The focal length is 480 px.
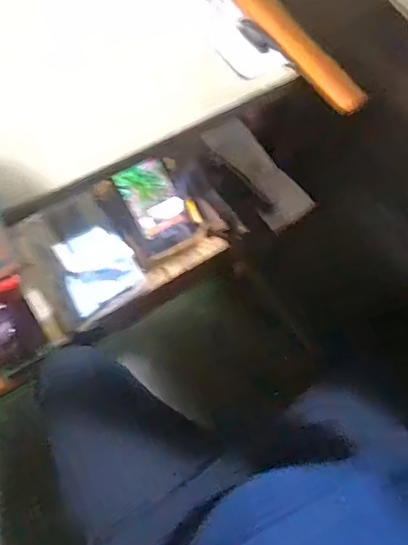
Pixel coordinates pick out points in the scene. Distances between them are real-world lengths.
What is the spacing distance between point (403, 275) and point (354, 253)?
3.13 inches

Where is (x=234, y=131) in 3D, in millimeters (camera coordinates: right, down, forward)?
(44, -206, 691)

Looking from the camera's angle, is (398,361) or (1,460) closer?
(398,361)

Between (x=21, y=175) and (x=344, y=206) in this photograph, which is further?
(x=344, y=206)

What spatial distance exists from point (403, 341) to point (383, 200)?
211mm

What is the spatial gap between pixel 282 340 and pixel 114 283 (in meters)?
0.58

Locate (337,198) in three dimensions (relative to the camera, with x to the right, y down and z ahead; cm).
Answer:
(20.2, -11.3, 73.5)

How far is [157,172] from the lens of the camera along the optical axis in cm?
66.2

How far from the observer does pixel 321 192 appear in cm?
74.6

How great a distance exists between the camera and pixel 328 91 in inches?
19.40

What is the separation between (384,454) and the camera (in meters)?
0.55

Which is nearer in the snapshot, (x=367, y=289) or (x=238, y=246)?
(x=367, y=289)

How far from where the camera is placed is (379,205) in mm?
689

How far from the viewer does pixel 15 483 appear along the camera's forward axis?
1132mm

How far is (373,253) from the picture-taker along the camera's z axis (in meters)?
0.72

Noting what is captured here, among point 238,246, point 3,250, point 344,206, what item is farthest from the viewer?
point 238,246

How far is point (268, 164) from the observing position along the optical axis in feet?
2.27

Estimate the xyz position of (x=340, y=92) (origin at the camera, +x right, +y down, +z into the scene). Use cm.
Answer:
(13.9, -18.4, 49.0)

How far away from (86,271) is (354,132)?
417 mm

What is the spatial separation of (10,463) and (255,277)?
737 millimetres

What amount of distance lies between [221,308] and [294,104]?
0.56 meters

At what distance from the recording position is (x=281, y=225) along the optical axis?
702mm

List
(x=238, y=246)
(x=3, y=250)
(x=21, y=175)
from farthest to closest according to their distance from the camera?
(x=238, y=246), (x=3, y=250), (x=21, y=175)
